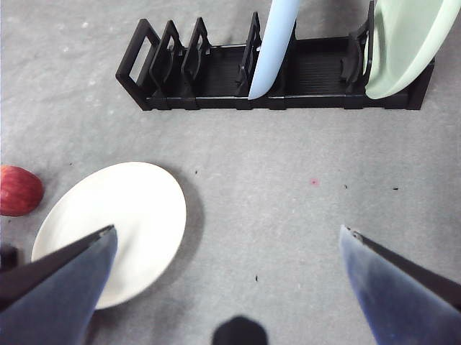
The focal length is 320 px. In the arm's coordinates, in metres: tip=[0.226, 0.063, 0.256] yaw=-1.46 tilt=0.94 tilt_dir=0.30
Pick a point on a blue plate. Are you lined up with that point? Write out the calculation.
Blue plate: at (274, 43)
Going straight down, the gripper lands at: (292, 314)
Error right in the image: about 0.016 m (measured parallel to the ground, though from here the point appears left of the landing spot)
Error up in the image: about 0.233 m
Image right, in the arm's axes = (cos(yaw), sin(yaw)) = (cos(-1.46), sin(-1.46)) = (0.111, -0.994)
Image up, in the arm's axes = (-sin(yaw), cos(yaw)) = (0.994, 0.111)
Move = error right * image right + error up * image up = 0.016 * (0.111, -0.994) + 0.233 * (0.994, 0.111) = (0.233, 0.010) m
Goal = tip + move = (0.226, 0.063) + (0.233, 0.010) = (0.459, 0.073) m
Distance to move = sqrt(0.233^2 + 0.010^2) = 0.233 m
Lined up (within 0.02 m)? 0.233 >= 0.02, so no
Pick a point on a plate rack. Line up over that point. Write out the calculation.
Plate rack: at (215, 71)
Going straight down, the gripper lands at: (292, 314)
Error right in the image: about -0.090 m
Error up in the image: about 0.353 m
Image right, in the arm's axes = (cos(yaw), sin(yaw)) = (cos(-1.46), sin(-1.46)) = (0.111, -0.994)
Image up, in the arm's axes = (-sin(yaw), cos(yaw)) = (0.994, 0.111)
Move = error right * image right + error up * image up = -0.090 * (0.111, -0.994) + 0.353 * (0.994, 0.111) = (0.341, 0.129) m
Goal = tip + move = (0.226, 0.063) + (0.341, 0.129) = (0.567, 0.192) m
Distance to move = sqrt(0.341^2 + 0.129^2) = 0.365 m
Lined up already (within 0.02 m)? 0.365 >= 0.02, so no
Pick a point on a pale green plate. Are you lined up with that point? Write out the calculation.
Pale green plate: at (403, 43)
Going straight down, the gripper lands at: (292, 314)
Error right in the image: about 0.158 m
Error up in the image: about 0.278 m
Image right, in the arm's axes = (cos(yaw), sin(yaw)) = (cos(-1.46), sin(-1.46)) = (0.111, -0.994)
Image up, in the arm's axes = (-sin(yaw), cos(yaw)) = (0.994, 0.111)
Move = error right * image right + error up * image up = 0.158 * (0.111, -0.994) + 0.278 * (0.994, 0.111) = (0.294, -0.126) m
Goal = tip + move = (0.226, 0.063) + (0.294, -0.126) = (0.520, -0.063) m
Distance to move = sqrt(0.294^2 + (-0.126)^2) = 0.320 m
Lined up (within 0.02 m)? 0.320 >= 0.02, so no
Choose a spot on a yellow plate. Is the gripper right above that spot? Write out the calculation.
Yellow plate: at (122, 215)
Going straight down, the gripper lands at: (292, 314)
Error right in the image: about -0.215 m
Error up in the image: about 0.126 m
Image right, in the arm's axes = (cos(yaw), sin(yaw)) = (cos(-1.46), sin(-1.46)) = (0.111, -0.994)
Image up, in the arm's axes = (-sin(yaw), cos(yaw)) = (0.994, 0.111)
Move = error right * image right + error up * image up = -0.215 * (0.111, -0.994) + 0.126 * (0.994, 0.111) = (0.101, 0.228) m
Goal = tip + move = (0.226, 0.063) + (0.101, 0.228) = (0.327, 0.291) m
Distance to move = sqrt(0.101^2 + 0.228^2) = 0.249 m
Lined up (within 0.02 m)? 0.249 >= 0.02, so no
